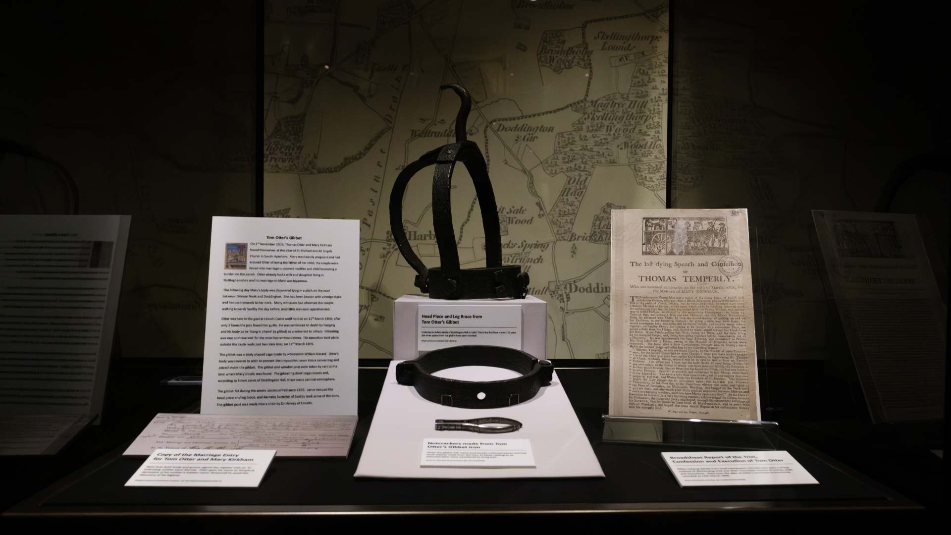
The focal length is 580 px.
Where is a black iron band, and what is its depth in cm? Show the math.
Position in the image: (475, 388)
Endpoints: (396, 376), (551, 376)
Apparent size = 551 − 396 = 155 px
True size ≈ 23.4 cm
Distance = focal length × true size ÷ apparent size = 580 × 23.4 ÷ 155 = 87.6 cm
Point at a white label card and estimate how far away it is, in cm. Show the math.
Position in the image: (737, 468)
Endpoints: (666, 464), (815, 478)
Apparent size = √((815 − 666)² + (478 − 464)²) = 150 px
True size ≈ 18.6 cm
Distance = focal length × true size ÷ apparent size = 580 × 18.6 ÷ 150 = 71.9 cm
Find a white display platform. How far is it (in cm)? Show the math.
Position in the image: (420, 425)
Endpoints: (371, 430), (586, 436)
Apparent size = √((586 − 371)² + (436 − 430)²) = 215 px
True size ≈ 28.4 cm
Distance = focal length × true size ÷ apparent size = 580 × 28.4 ÷ 215 = 76.6 cm
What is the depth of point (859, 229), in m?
0.762
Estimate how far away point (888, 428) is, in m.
0.726
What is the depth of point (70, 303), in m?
0.760
